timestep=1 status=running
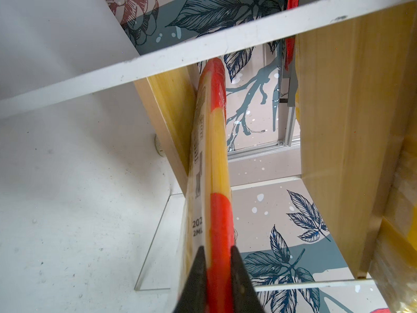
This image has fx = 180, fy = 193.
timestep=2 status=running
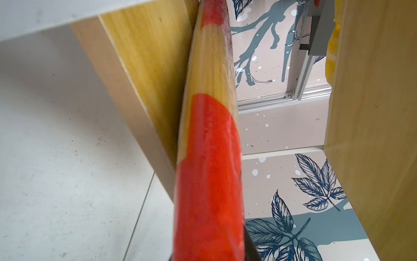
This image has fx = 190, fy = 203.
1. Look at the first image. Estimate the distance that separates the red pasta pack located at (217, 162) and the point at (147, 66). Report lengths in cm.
Roughly 7.4cm.
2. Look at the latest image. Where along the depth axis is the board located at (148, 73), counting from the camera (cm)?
The board located at (148, 73) sits about 8.1cm away.
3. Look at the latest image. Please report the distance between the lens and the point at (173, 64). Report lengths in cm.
Its depth is about 11.0cm.
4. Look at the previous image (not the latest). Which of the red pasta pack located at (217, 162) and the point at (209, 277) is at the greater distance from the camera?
The red pasta pack located at (217, 162) is the more distant one.
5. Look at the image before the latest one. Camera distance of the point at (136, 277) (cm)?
About 30.3cm.
